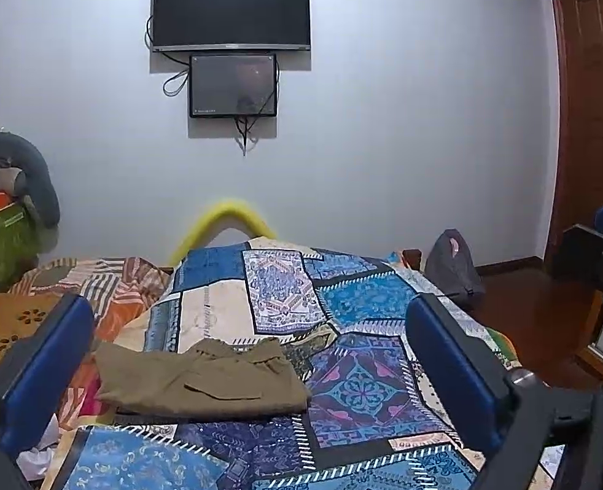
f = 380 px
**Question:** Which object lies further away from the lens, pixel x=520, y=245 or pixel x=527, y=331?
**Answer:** Pixel x=520, y=245.

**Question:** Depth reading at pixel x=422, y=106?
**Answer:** ~1.84 m.

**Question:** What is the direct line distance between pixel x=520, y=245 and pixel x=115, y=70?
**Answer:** ~2.68 m.

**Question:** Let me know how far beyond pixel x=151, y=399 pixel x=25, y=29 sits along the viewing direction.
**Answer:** ~0.77 m.

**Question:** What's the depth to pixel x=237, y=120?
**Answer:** ~1.67 m.

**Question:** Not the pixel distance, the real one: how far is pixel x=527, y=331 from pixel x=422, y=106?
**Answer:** ~1.30 m.

